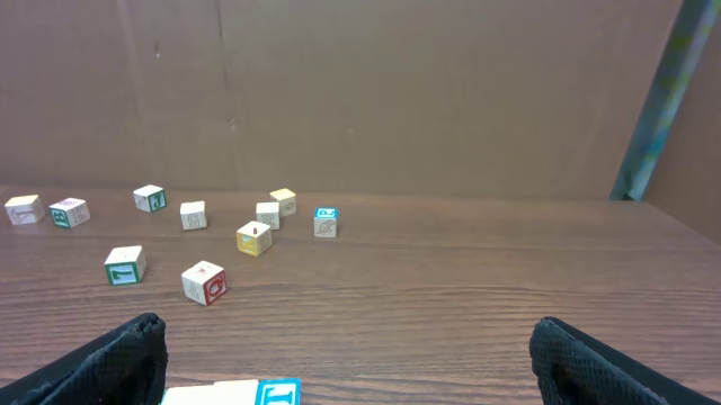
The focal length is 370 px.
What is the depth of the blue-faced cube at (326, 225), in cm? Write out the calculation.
Actual size ≈ 4.0 cm
Endpoints: (326, 207), (326, 236)
Size in the image = 236 - 207 = 29 px
Distance = focal length · actual size / size in the image = 370 · 4.0 / 29 = 51.0 cm
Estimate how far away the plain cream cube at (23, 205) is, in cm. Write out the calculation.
Actual size ≈ 3.8 cm
Endpoints: (22, 196), (26, 222)
Size in the image = √((26 - 22)² + (222 - 196)²) = 26 px
Distance = focal length · actual size / size in the image = 370 · 3.8 / 26 = 54.1 cm
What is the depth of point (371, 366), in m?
0.310
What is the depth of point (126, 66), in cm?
55.8
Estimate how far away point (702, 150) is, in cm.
54.5
